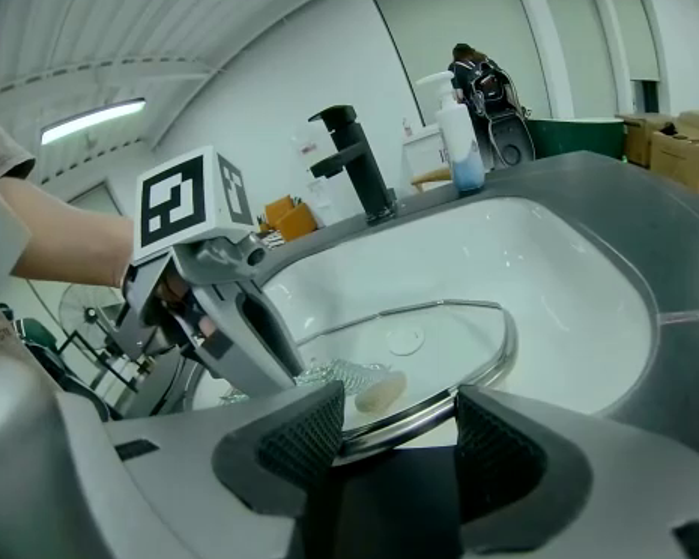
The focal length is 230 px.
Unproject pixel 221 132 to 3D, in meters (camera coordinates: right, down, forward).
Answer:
(-1.902, -2.017, 2.803)

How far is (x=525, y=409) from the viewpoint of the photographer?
6.1 cm

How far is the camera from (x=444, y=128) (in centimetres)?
25.7

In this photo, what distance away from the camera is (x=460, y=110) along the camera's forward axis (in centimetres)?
23.6

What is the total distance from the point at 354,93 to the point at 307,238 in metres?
2.596

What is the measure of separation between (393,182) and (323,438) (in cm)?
287.4

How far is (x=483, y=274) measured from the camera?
286mm

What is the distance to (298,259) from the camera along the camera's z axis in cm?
42.9

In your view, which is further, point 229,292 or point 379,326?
point 379,326

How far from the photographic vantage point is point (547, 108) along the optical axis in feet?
5.237

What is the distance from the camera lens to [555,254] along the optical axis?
170 mm

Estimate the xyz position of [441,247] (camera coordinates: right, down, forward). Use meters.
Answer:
(0.134, -0.048, 0.314)

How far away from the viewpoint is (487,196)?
0.264 m

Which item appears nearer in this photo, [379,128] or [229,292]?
[229,292]

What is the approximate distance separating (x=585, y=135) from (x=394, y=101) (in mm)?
2045

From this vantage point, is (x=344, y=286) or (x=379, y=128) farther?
(x=379, y=128)

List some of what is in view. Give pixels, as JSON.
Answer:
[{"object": "faucet", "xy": [358, 160]}]

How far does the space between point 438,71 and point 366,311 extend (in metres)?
2.874
